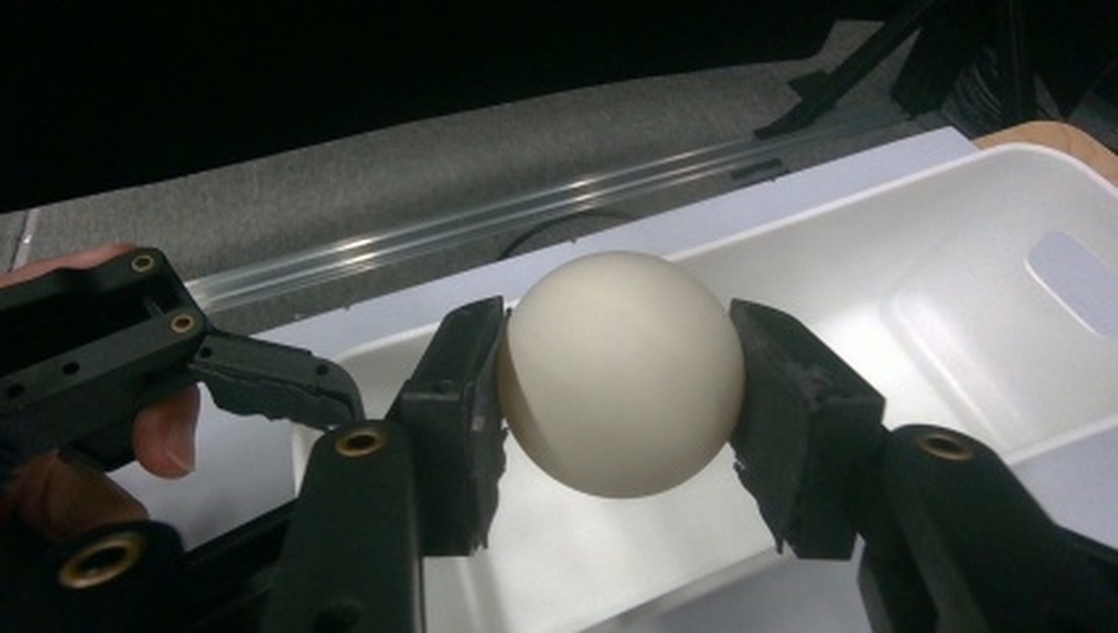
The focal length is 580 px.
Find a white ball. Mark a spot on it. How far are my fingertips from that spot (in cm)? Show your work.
Where the fingertips would meet: at (603, 349), depth ≈ 11.2 cm
White ball: at (620, 357), depth ≈ 8.6 cm
Ahead = object depth - fingertip depth = 8.6 - 11.2 = -2.6 cm
Right of the fingertips ≈ 0.1 cm
Down from the fingertips ≈ 0.0 cm
Total distance = sqrt(ahead^2 + right^2 + down^2) = sqrt((-2.6)^2 + 0.1^2 + 0.0^2) = 2.6 cm
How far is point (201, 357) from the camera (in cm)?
13.6
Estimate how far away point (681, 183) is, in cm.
117.6
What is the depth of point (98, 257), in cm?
14.6
